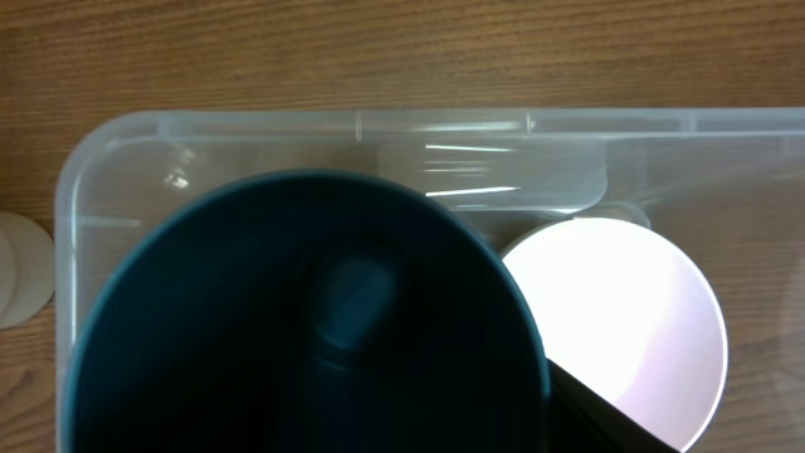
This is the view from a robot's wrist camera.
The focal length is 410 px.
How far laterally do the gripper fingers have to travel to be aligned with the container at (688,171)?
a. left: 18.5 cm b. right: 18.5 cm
b. right: 18.5 cm
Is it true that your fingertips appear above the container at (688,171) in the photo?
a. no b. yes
a. no
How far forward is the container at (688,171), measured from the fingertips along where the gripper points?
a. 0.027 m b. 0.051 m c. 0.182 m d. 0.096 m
c. 0.182 m
